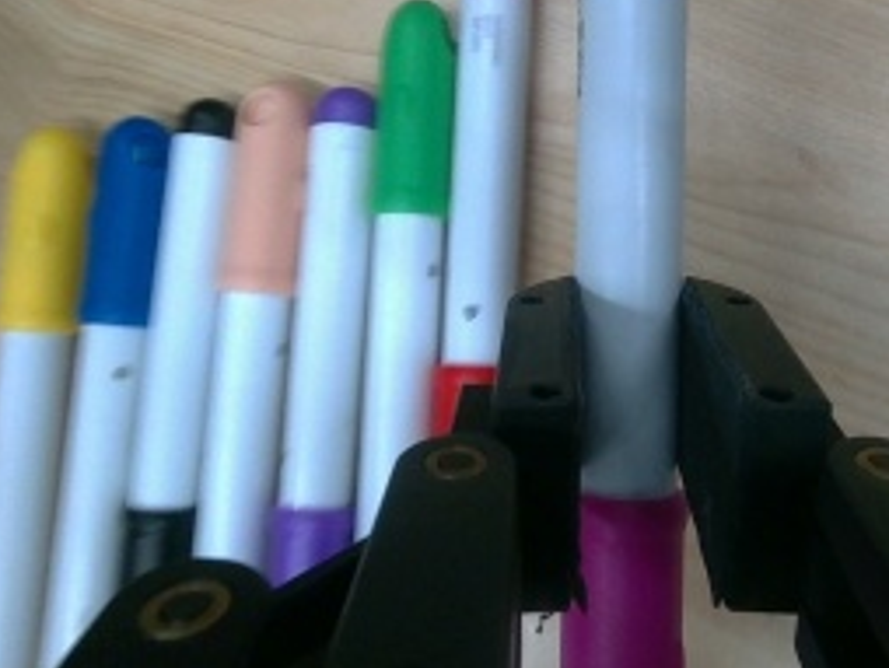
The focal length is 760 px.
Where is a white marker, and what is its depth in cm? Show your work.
Location: (260, 243)
Edge pixels: (218, 323), (288, 329)
Size in pixels = √((288 − 218)² + (329 − 323)²) = 70 px
Real size ≈ 1.5 cm
Depth = focal length × real size / size in pixels = 760 × 1.5 / 70 = 16.3 cm
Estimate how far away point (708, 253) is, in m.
0.161
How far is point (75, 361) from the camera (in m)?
0.173
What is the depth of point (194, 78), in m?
0.183
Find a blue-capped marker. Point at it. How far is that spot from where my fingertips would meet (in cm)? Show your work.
Where the fingertips would meet: at (612, 354), depth ≈ 11.2 cm
Blue-capped marker: at (134, 152), depth ≈ 16.7 cm
Forward = object depth − fingertip depth = 16.7 − 11.2 = 5.5 cm
Right of the fingertips ≈ -10.1 cm
Down from the fingertips ≈ -4.1 cm
Total distance = √(forward² + right² + down²) = √(5.5² + (-10.1)² + (-4.1)²) = 12.2 cm
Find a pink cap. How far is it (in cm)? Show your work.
Location: (267, 190)
Edge pixels: (256, 292), (277, 83)
Size in pixels = √((277 − 256)² + (292 − 83)²) = 210 px
Real size ≈ 4.6 cm
Depth = focal length × real size / size in pixels = 760 × 4.6 / 210 = 16.6 cm
